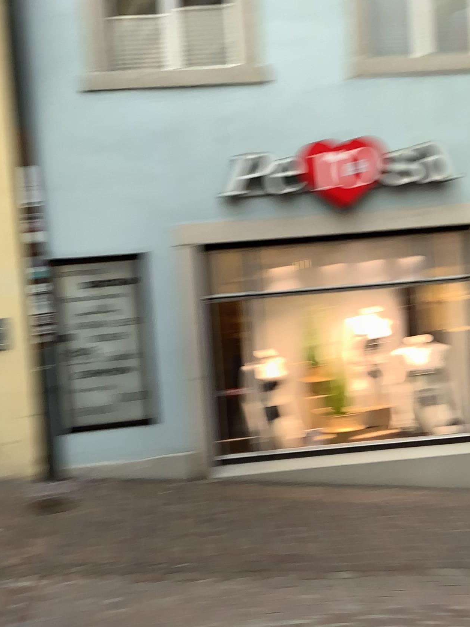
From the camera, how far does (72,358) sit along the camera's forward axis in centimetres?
459

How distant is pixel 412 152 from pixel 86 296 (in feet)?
8.97

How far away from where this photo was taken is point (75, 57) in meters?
4.51

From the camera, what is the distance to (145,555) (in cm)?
336

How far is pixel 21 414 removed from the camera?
14.7 ft

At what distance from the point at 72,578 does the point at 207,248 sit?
8.39ft

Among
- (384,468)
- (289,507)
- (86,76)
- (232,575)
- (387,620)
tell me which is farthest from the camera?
(384,468)

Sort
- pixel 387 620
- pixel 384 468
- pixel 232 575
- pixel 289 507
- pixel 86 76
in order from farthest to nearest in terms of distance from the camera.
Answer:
pixel 384 468
pixel 86 76
pixel 289 507
pixel 232 575
pixel 387 620

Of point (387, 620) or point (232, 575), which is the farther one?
point (232, 575)

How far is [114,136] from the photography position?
180 inches

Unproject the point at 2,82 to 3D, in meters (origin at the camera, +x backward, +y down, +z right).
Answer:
(-4.36, -1.70, -1.71)

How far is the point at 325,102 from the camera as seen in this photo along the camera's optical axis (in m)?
4.65

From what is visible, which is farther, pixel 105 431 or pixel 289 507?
pixel 105 431

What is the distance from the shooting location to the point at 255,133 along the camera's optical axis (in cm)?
463

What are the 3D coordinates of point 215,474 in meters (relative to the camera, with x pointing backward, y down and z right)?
(-4.71, 1.26, -0.15)

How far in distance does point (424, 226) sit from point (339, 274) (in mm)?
744

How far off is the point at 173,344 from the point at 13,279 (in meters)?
1.30

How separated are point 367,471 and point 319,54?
3297 millimetres

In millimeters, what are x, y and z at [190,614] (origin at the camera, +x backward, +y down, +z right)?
(-2772, 1387, -205)

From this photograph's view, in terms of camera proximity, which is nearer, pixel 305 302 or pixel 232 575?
pixel 232 575

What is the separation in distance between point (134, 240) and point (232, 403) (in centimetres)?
150

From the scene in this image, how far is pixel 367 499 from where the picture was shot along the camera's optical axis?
4392mm

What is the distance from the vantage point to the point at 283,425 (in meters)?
4.93
